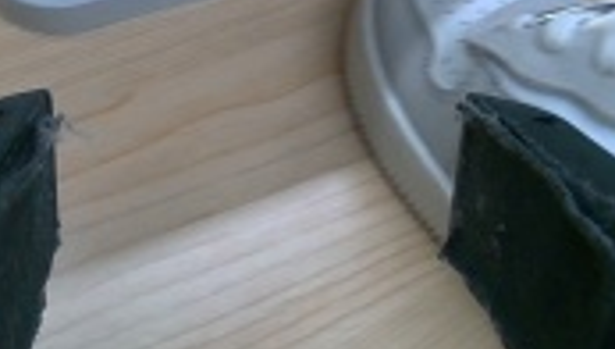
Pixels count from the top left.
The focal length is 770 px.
What's the length of the vector from the surface at [136, 261] to the surface at [279, 162]? Close to 0.051 m.
Is the gap between the camera and the surface at [460, 40] smaller than 0.45 m? yes
Can you tell how far the surface at [549, 101] is from the camera? It's 0.187 m away.
depth from camera for the surface at [136, 261] The depth is 0.195 m.
i need the depth for the surface at [325, 322] It's 0.202 m away.
What is the Euclidean distance between the surface at [76, 19] and the surface at [460, 40]? About 0.109 m.
